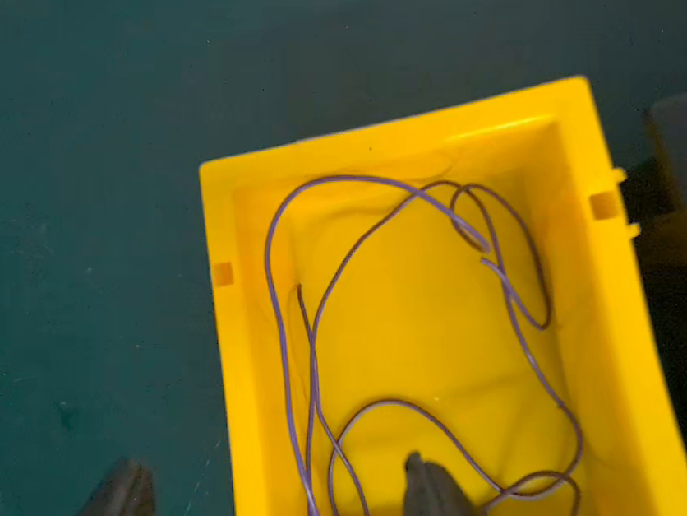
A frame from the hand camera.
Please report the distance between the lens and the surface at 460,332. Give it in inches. ~9.2 in
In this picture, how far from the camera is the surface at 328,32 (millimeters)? ~249 mm
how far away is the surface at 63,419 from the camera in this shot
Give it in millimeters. ~262 mm
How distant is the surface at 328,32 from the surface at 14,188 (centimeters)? ~18.0 cm
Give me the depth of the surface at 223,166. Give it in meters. ~0.172 m
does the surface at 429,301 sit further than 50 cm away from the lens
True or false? False
